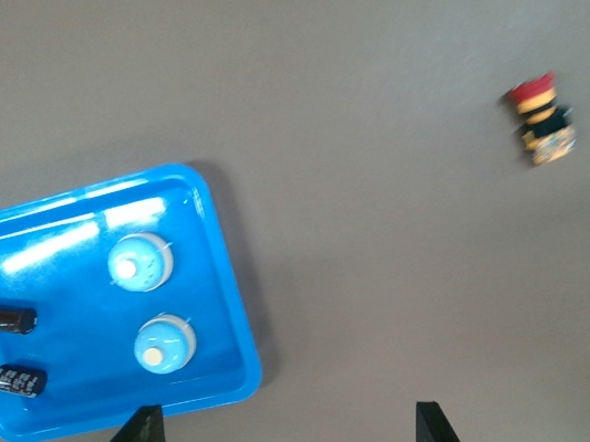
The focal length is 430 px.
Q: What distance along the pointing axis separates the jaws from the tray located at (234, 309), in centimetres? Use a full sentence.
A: Only counting the approach direction, the tray located at (234, 309) is forward of the fingertip plane by 28cm.
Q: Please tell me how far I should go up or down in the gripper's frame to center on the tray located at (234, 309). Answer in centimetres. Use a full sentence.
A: The gripper's vertical error to the tray located at (234, 309), expressed in its own frame, is 3cm down.
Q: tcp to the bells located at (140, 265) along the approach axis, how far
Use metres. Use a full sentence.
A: Counting only the direction the gripper points, the bells located at (140, 265) is ahead of the jaw tips by 0.27m.
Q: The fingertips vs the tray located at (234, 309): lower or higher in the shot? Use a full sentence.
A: In the shot, the fingertips appear lower than the tray located at (234, 309).
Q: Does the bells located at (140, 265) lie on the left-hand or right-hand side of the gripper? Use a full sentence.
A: In the photo, the bells located at (140, 265) is found to the left of the gripper.
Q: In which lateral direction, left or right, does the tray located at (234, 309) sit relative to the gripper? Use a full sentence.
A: Measured against the claw, the tray located at (234, 309) lies left.
